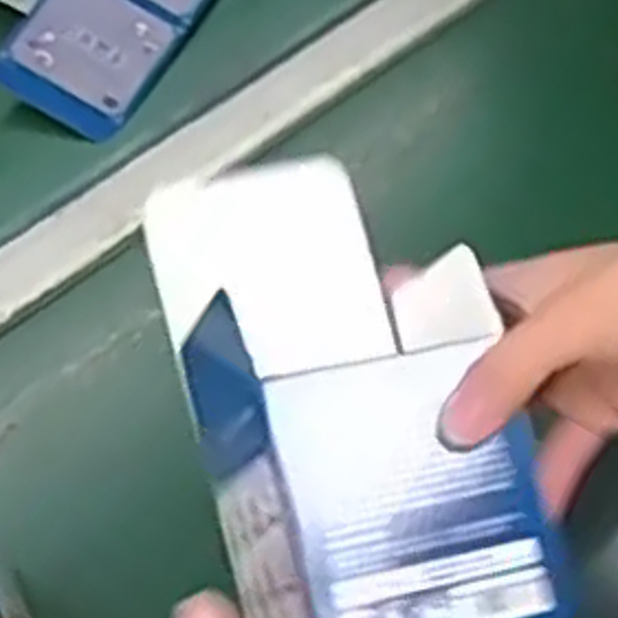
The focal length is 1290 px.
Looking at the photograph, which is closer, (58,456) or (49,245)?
(58,456)

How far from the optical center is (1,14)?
30.83 inches

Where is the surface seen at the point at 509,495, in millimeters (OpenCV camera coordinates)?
(62, 58, 398)

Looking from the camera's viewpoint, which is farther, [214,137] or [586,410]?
[214,137]

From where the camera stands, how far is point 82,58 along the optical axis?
72.9cm

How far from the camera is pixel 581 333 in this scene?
0.394 meters

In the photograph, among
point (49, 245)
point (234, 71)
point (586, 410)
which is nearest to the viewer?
point (586, 410)

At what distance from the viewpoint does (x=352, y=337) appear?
18.74 inches

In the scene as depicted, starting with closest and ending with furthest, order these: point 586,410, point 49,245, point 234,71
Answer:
point 586,410 < point 49,245 < point 234,71

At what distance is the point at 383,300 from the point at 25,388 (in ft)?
0.767

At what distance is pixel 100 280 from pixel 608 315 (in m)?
0.345

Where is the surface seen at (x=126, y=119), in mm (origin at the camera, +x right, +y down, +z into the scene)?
(-103, -107, 736)

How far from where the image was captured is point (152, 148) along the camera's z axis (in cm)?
71.0

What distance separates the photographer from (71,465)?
0.624m

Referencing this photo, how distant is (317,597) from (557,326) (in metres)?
0.109

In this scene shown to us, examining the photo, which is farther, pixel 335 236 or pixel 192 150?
pixel 192 150

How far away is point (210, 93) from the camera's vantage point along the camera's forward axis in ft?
2.479

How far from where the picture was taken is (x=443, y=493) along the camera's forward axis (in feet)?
1.296

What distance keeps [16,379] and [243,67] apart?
0.241 meters

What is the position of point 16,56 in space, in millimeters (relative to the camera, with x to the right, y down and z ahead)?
(-162, -141, 727)

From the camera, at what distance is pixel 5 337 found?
26.31 inches

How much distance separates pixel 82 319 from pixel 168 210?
7.57 inches

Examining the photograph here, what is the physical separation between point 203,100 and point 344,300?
30.4 centimetres
